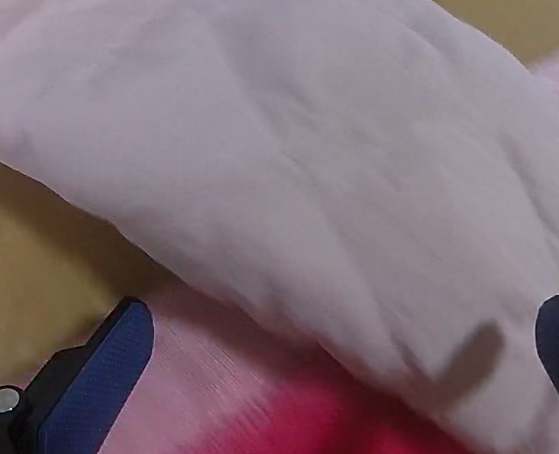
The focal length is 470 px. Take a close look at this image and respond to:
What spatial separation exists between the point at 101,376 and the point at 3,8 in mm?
113

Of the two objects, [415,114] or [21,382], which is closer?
[21,382]

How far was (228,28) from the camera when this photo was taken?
13.8 centimetres

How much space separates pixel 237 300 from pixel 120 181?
4.4 centimetres

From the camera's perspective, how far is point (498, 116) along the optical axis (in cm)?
15.3

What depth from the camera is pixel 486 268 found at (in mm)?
130

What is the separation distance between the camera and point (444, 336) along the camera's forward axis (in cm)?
12.5

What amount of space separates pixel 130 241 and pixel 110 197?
1.6cm

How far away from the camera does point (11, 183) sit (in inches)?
5.13

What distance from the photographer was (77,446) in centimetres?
7.8

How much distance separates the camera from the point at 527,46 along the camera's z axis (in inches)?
10.92

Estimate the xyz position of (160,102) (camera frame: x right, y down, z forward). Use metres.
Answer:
(-0.033, -0.033, 0.121)

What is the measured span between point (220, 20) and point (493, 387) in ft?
0.464

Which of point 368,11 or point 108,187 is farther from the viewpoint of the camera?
point 368,11

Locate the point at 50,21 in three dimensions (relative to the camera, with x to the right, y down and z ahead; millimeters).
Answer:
(-73, -61, 124)

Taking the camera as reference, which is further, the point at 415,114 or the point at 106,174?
the point at 415,114

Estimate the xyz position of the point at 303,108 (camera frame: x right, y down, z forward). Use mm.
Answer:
(7, -34, 132)

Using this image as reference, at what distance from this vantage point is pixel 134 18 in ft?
0.437

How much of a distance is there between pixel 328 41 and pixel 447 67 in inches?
1.81

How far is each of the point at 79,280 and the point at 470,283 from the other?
0.114 meters

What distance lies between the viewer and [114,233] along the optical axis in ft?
0.451
